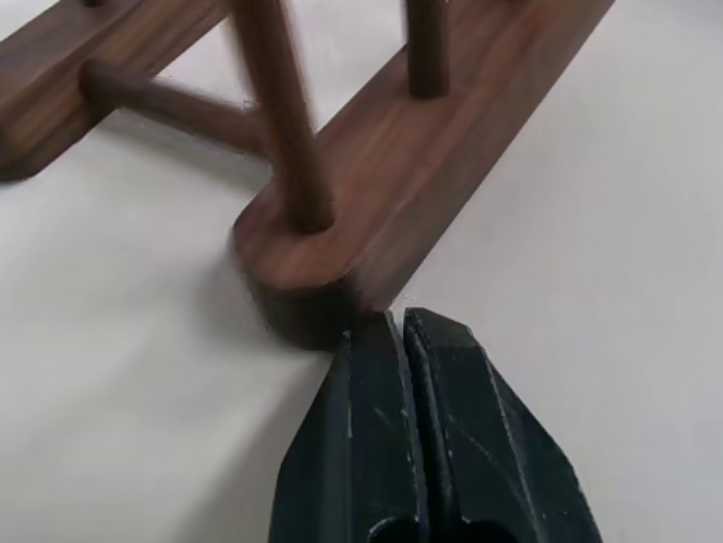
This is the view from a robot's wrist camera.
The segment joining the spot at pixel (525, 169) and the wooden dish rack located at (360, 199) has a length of 4 cm.
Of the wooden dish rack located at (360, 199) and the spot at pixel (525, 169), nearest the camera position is the wooden dish rack located at (360, 199).
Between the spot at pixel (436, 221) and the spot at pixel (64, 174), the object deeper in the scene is the spot at pixel (64, 174).
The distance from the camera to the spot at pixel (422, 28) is 10 cm.
